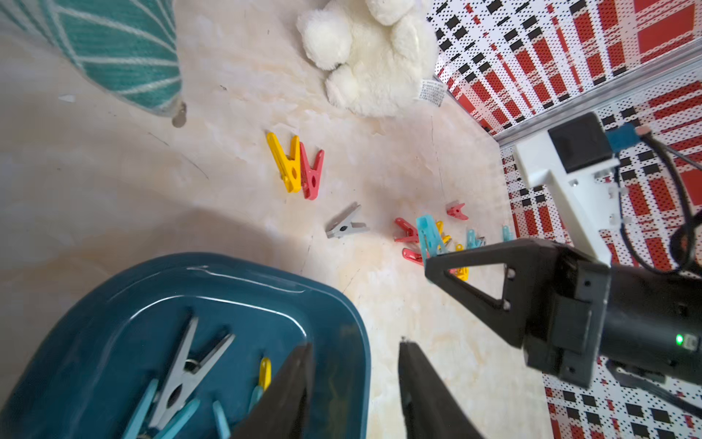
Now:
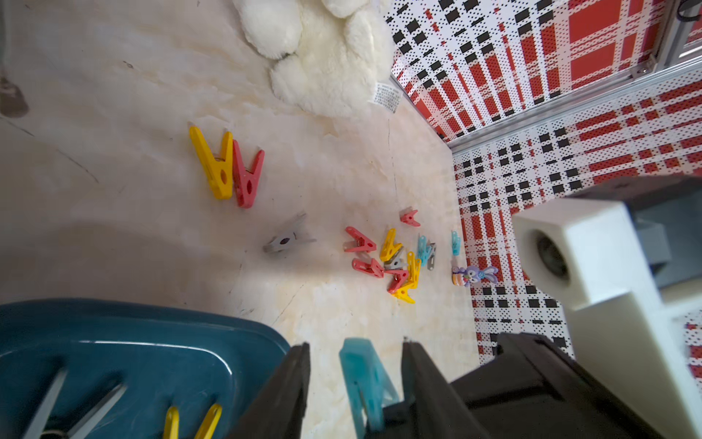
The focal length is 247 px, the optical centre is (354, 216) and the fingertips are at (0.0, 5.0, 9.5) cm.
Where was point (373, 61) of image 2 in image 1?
[418, 60]
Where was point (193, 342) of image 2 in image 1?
[278, 307]
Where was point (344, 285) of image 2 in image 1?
[396, 272]
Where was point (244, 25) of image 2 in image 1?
[305, 44]
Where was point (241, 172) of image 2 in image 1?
[307, 169]
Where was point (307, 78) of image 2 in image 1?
[358, 83]
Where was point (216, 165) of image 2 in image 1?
[288, 163]
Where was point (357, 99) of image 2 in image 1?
[403, 98]
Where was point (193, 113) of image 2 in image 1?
[269, 122]
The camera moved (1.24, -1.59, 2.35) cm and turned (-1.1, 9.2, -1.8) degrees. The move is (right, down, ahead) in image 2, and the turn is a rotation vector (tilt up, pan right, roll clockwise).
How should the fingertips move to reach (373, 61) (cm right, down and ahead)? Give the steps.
Match in image 1: (418, 60)
Lens distortion: small
With the camera's turn undone = (418, 60) rotated by (1.1, -9.2, 1.8) degrees = (382, 59)
Disparity in x = 382 − 373 = 9 px, too small to triangulate
Estimated depth ≈ 24.8 cm
Right of the camera ≈ 1.9 cm
Down from the camera ≈ -14.6 cm
From the fingertips = (right, down, depth) − fingertips = (1.9, -14.6, 24.8) − (0.0, 5.0, 9.5) = (1.9, -19.6, 15.3) cm
Between the fingers? no
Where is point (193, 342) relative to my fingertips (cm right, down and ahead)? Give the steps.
Match in image 1: (278, 307)
Lens distortion: small
With the camera's turn undone = (278, 307) rotated by (1.1, -9.2, 1.8) degrees = (230, 304)
Disparity in y = 304 − 342 = -38 px
Pixels from centre = 304 − 216 = 88 px
Depth = (focal length × move down − pixels from centre × move ahead) / disparity = (247 × (-1.59) − 88 × 2.35) / (-38) = (-392.73 − 206.8) / (-38) = -599.53 / (-38) = 15.8 cm
Right of the camera ≈ -10.4 cm
Down from the camera ≈ 7.6 cm
From the fingertips = (right, down, depth) − fingertips = (-10.4, 7.6, 15.8) − (0.0, 5.0, 9.5) = (-10.4, 2.6, 6.3) cm
Between the fingers? no
